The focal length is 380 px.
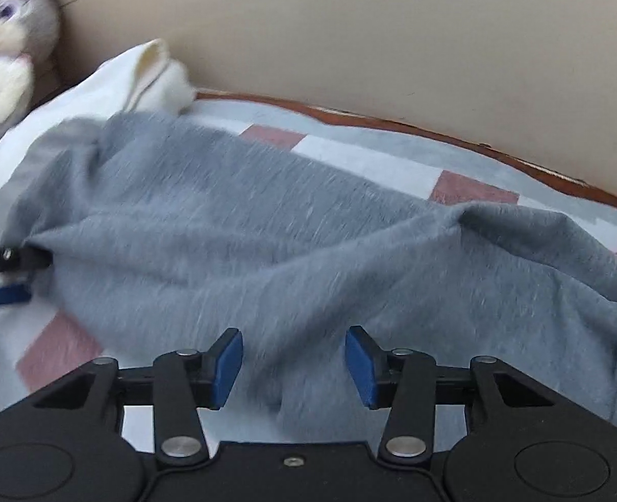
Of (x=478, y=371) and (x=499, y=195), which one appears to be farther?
(x=499, y=195)

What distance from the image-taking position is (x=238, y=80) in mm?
485

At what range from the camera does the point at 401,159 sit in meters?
0.35

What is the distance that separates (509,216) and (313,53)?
1.026 feet

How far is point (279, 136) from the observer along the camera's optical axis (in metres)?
0.39

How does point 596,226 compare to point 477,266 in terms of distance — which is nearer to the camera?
point 477,266

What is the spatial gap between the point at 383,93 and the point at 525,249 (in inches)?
10.28

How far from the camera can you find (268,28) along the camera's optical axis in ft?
1.31

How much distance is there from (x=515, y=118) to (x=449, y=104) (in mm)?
71

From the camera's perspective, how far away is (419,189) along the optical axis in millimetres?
323

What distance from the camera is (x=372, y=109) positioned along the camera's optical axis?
1.343 ft

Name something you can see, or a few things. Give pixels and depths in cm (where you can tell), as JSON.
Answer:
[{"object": "grey fleecy sweater", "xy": [273, 229]}, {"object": "plush rabbit", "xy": [3, 45], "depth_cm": 40.0}, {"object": "bed cover", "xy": [467, 190], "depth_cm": 31.4}, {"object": "beige padded headboard", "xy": [401, 9], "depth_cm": 30.2}]

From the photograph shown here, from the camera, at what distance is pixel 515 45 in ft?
0.86

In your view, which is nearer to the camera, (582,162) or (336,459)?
(336,459)

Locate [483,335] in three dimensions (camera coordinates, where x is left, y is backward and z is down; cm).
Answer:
(-8.9, -17.5, 4.3)

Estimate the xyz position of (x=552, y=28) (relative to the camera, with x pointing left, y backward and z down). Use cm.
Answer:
(-21.1, -23.0, -18.8)

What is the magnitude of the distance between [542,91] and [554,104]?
17 millimetres

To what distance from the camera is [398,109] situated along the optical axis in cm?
39.1
